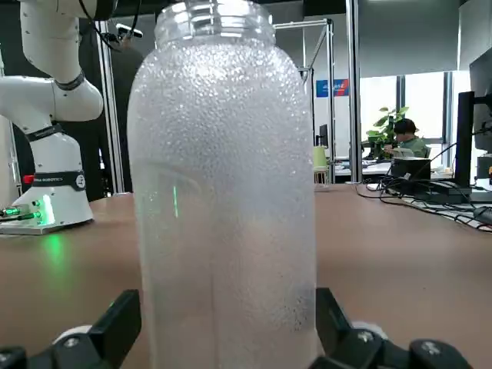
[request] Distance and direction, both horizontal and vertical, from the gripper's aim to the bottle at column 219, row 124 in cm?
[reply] Just 0.2 centimeters left and 8.2 centimeters up.
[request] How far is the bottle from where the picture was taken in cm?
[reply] Close to 11.4 centimeters.
